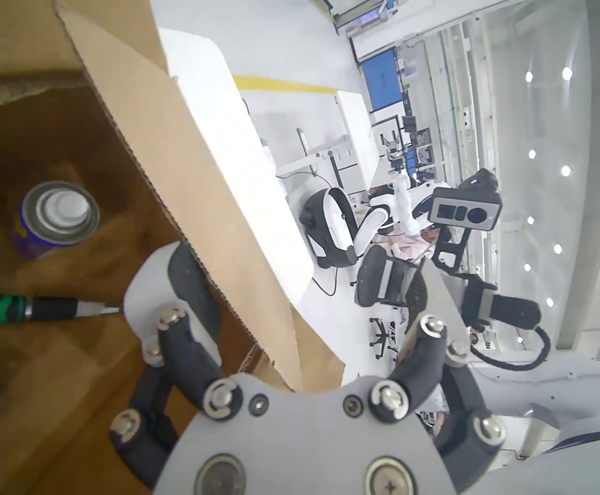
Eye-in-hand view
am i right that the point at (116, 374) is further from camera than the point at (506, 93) No
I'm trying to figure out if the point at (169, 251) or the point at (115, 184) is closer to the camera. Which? The point at (169, 251) is in front.
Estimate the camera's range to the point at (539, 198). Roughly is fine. Close to 4.7 meters.
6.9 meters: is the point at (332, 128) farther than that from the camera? No
